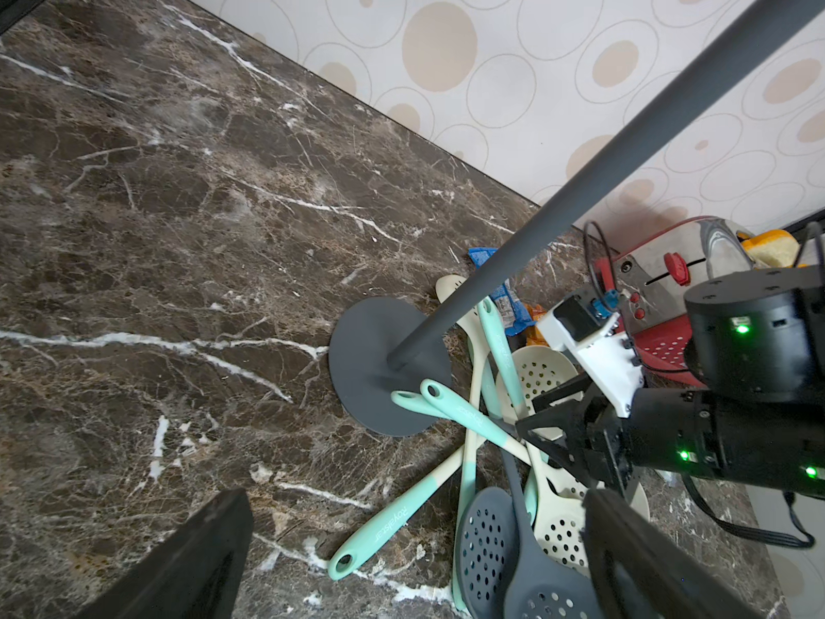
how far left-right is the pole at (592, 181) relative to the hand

right: 93 mm

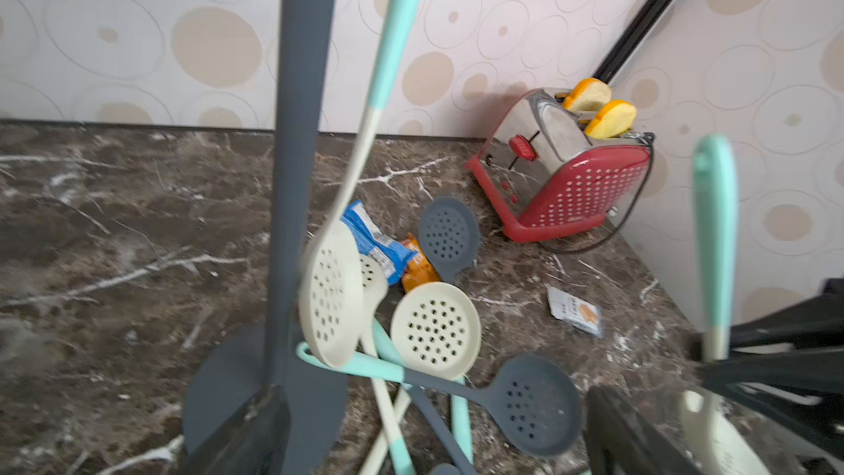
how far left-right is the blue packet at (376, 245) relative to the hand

left: 74 mm

